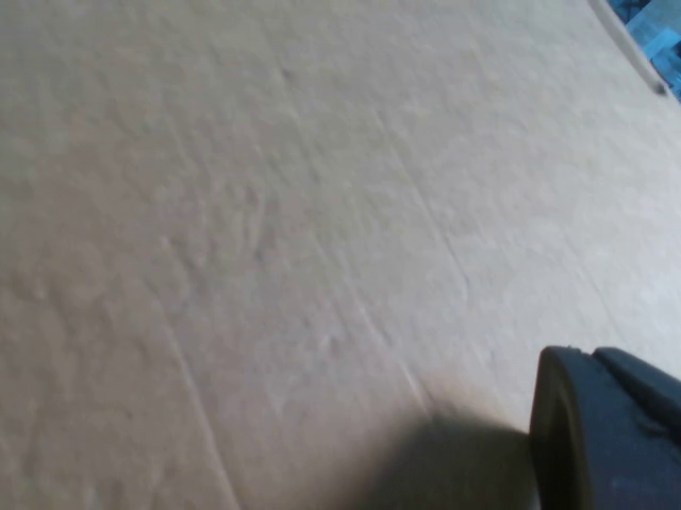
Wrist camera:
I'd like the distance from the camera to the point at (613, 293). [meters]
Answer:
0.232
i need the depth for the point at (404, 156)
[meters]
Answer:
0.208
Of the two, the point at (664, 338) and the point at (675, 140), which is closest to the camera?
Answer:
point at (664, 338)
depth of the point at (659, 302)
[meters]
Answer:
0.243
